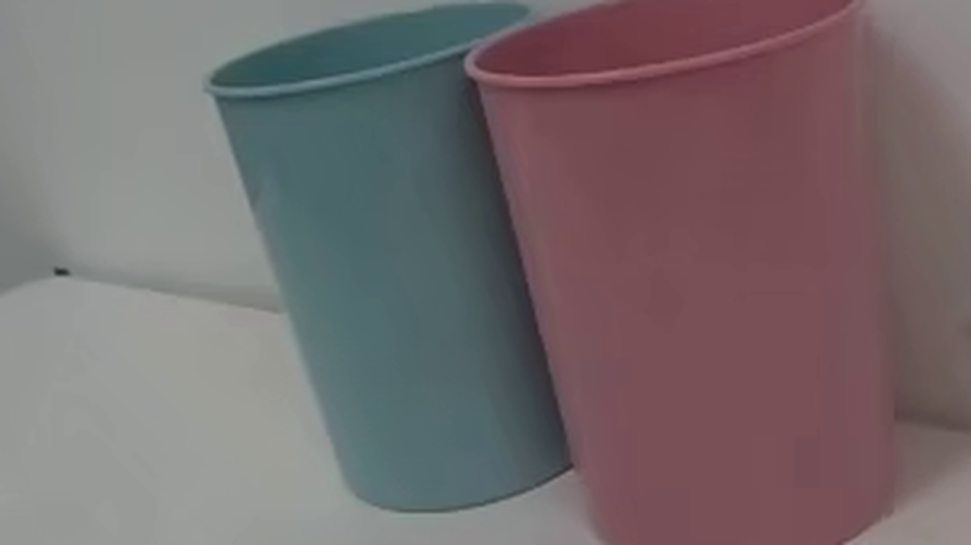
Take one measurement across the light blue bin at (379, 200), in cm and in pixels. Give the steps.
Real span ≈ 26.3 cm
Edge pixels: (365, 19), (408, 508)
Apparent span = sqrt((408 - 365)^2 + (508 - 19)^2) = 491 px
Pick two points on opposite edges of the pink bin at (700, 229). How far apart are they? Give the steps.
Real span ≈ 14.5 cm
Edge pixels: (533, 299), (877, 261)
Apparent span = sqrt((877 - 533)^2 + (299 - 261)^2) = 346 px
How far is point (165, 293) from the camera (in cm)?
104.5
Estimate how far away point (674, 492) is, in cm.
53.4
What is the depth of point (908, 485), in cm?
58.0
